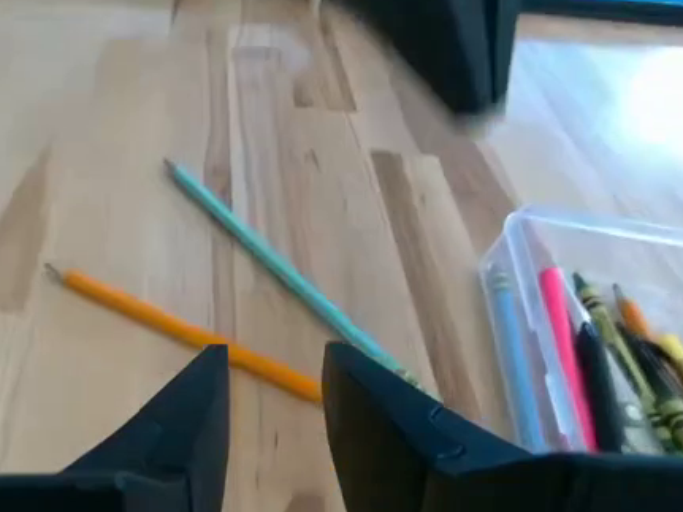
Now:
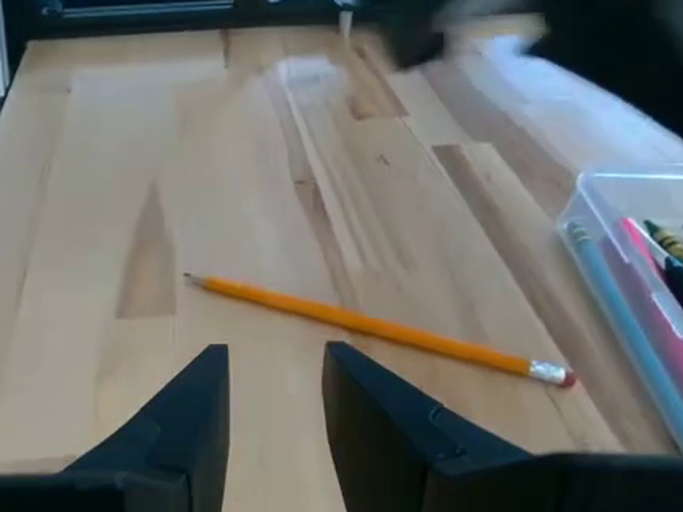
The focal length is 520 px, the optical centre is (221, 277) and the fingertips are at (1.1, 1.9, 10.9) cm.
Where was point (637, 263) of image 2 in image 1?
[548, 325]
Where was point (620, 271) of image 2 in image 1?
[527, 331]
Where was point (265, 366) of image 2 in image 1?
[110, 382]
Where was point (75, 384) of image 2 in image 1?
out of view
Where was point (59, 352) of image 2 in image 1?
out of view
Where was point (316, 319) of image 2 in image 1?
[182, 338]
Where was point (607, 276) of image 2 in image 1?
[515, 332]
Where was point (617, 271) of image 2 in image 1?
[525, 330]
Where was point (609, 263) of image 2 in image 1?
[519, 319]
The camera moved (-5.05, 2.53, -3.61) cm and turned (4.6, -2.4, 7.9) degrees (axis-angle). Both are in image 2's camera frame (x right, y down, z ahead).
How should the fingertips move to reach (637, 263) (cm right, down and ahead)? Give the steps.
Same point in image 1: (548, 325)
Lens distortion: small
With the camera's turn undone = (548, 325) rotated by (-4.6, 2.4, -7.9) degrees = (588, 321)
Parallax in y = 321 - 263 = 58 px
Pixels from centre = 321 - 277 = 44 px
Depth = (focal length * move down - pixels from centre * move ahead) / parallax = (520 * 2.53 - 44 * (-3.61)) / 58 = (1315.6 - (-158.84)) / 58 = 1474.44 / 58 = 25.4 cm
Right of the camera: about 20.6 cm
Down from the camera: about -0.7 cm
From the fingertips = (right, down, depth) - fingertips = (20.6, -0.7, 25.4) - (1.1, 1.9, 10.9) = (19.5, -2.6, 14.5) cm
Would the fingertips close on that exact spot? no
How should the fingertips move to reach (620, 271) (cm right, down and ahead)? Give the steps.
Same point in image 1: (527, 331)
Lens distortion: small
With the camera's turn undone = (527, 331) rotated by (-4.6, 2.4, -7.9) degrees = (567, 330)
Parallax in y = 330 - 271 = 59 px
Pixels from centre = 330 - 277 = 53 px
Depth = (focal length * move down - pixels from centre * move ahead) / parallax = (520 * 2.53 - 53 * (-3.61)) / 59 = (1315.6 - (-191.33)) / 59 = 1506.93 / 59 = 25.5 cm
Right of the camera: about 19.8 cm
Down from the camera: about -0.3 cm
From the fingertips = (right, down, depth) - fingertips = (19.8, -0.3, 25.5) - (1.1, 1.9, 10.9) = (18.7, -2.2, 14.6) cm
Would the fingertips close on that exact spot? no
